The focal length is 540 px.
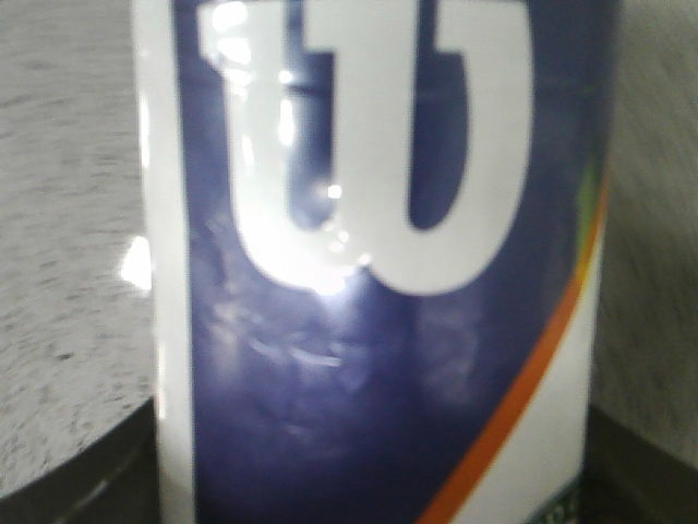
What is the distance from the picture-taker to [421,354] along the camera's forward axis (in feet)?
0.22

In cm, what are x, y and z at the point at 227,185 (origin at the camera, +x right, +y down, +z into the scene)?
(-1.4, -0.7, 6.2)

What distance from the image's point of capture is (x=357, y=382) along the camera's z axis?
0.07m

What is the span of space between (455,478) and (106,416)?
183 millimetres

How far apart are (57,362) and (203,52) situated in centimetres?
19.2

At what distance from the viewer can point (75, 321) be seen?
0.21 metres

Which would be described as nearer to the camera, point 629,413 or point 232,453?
point 232,453

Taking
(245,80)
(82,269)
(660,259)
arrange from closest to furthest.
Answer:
(245,80) < (660,259) < (82,269)

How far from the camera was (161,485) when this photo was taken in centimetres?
6.9

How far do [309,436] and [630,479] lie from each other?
37mm

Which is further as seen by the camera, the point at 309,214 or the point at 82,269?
the point at 82,269

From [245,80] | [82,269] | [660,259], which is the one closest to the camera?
[245,80]

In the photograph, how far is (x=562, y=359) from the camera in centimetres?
7.2

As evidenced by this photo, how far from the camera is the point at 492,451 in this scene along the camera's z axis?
68 millimetres

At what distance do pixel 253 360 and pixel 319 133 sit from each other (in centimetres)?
2.8

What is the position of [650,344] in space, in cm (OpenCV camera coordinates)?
(10.6, 3.3, 18.9)

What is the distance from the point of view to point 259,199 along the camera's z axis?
0.203 ft

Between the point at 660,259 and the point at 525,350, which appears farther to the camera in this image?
the point at 660,259

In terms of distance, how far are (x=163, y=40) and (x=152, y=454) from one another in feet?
0.17

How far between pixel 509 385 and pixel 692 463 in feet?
0.55

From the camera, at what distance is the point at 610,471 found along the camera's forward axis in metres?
0.07

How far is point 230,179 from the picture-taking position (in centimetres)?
6.2

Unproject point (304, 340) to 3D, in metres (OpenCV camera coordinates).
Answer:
(-0.005, 0.011, 0.064)
